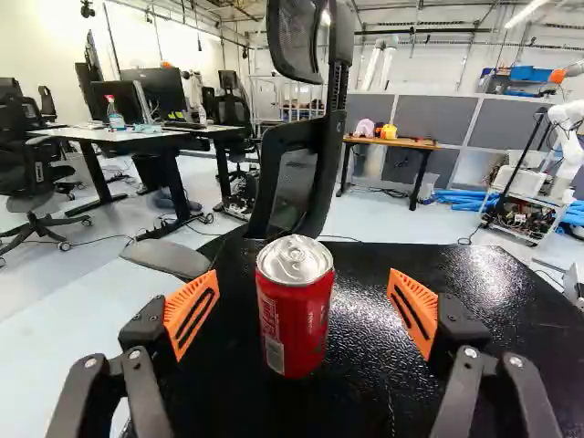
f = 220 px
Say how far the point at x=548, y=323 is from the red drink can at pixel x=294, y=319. 305 millimetres
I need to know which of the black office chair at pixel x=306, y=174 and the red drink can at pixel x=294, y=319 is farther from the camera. the black office chair
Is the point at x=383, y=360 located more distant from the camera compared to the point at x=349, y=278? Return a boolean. false
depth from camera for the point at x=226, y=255 324 millimetres
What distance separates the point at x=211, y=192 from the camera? 2738 millimetres
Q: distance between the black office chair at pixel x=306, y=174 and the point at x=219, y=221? 1783 millimetres
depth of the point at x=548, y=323 239 millimetres
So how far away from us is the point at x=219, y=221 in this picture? 2087 millimetres
